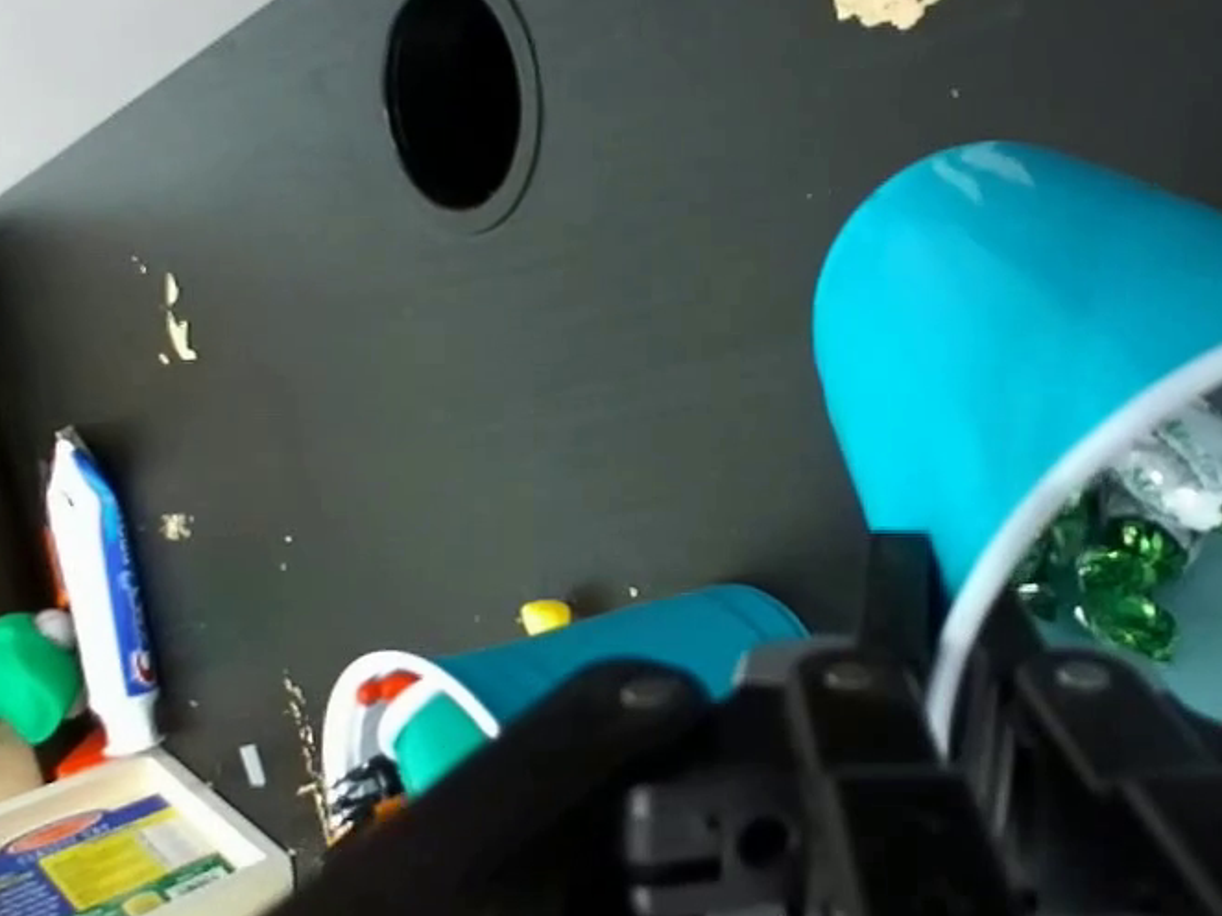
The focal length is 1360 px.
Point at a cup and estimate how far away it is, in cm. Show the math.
Location: (689, 630)
Edge pixels: (324, 724), (796, 617)
Size in the image = √((796 − 324)² + (724 − 617)²) = 484 px
Physical size ≈ 13.2 cm
Depth = focal length × physical size ÷ size in the image = 1360 × 13.2 ÷ 484 = 37.1 cm
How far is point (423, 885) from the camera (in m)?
0.10
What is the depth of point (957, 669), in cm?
14.0
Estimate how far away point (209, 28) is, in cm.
116.2
